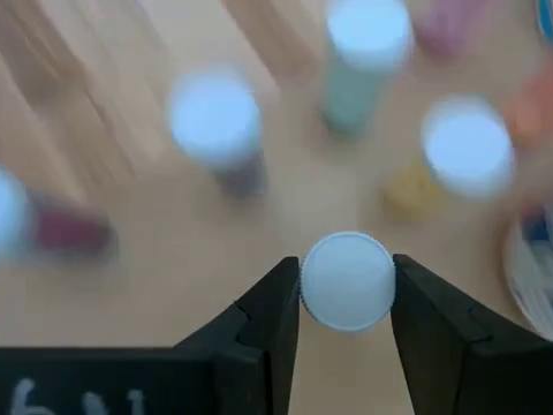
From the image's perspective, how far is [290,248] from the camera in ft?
0.545

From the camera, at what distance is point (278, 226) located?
168mm

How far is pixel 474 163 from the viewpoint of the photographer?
106 mm

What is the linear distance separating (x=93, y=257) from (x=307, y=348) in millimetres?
100

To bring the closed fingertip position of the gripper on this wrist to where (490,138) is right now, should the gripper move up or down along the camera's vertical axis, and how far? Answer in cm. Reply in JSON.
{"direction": "up", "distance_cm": 3.9}

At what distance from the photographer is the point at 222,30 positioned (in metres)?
0.237

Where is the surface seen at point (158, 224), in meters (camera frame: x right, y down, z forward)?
(-0.052, 0.007, 0.171)

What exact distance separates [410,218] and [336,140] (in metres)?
0.049

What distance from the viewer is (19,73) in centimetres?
23.8

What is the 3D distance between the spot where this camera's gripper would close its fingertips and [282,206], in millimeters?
67

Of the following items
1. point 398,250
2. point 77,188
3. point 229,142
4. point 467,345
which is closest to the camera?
point 467,345

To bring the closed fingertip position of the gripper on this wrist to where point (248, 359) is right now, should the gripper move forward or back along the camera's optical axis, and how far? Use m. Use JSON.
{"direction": "back", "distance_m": 0.049}

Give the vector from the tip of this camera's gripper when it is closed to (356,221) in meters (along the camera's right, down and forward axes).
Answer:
(0.017, -0.012, 0.059)

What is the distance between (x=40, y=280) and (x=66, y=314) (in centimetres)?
1.9

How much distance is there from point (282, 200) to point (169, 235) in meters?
0.052

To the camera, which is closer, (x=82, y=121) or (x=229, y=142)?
(x=229, y=142)

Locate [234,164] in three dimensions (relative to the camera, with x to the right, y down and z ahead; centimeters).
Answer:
(-1.4, -1.5, 12.8)

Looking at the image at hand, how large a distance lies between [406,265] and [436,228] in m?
0.079

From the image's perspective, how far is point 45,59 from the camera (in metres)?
0.239

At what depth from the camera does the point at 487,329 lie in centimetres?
6.2

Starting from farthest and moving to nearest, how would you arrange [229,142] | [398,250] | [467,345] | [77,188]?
1. [77,188]
2. [398,250]
3. [229,142]
4. [467,345]

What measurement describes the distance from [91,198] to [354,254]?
0.177 metres

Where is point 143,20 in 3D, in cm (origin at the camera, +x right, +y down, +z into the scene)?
(-8.3, -11.7, 24.1)

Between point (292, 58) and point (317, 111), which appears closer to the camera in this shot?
point (317, 111)

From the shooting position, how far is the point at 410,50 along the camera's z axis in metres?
0.181

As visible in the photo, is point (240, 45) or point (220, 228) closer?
point (220, 228)

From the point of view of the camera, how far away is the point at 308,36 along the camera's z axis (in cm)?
23.3
